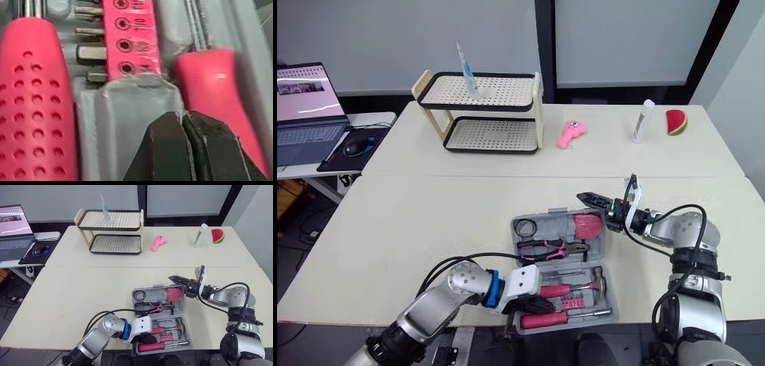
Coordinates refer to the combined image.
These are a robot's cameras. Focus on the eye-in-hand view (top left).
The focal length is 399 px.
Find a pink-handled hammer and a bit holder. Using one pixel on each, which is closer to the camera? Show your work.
Pink-handled hammer: pixel (31, 136), depth ≈ 9.3 cm
Bit holder: pixel (124, 15), depth ≈ 11.9 cm
Depths: 9.3 < 11.9
Closer to the camera: pink-handled hammer
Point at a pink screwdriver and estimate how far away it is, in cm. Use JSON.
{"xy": [212, 86], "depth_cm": 11.3}
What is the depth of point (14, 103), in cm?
9.7
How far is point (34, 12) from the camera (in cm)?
11.4
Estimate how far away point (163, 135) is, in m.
0.081
